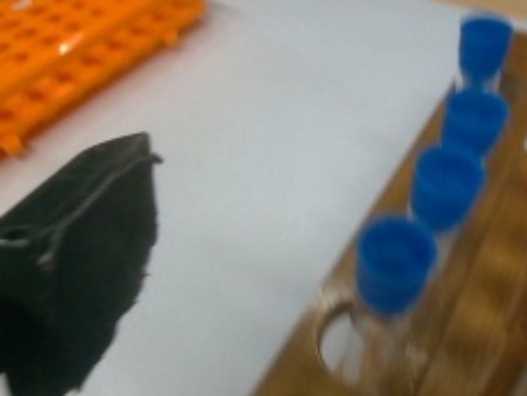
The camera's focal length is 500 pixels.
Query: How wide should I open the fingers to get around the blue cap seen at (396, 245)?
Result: 1.4 cm.
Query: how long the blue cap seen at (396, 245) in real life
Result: 2.1 cm.
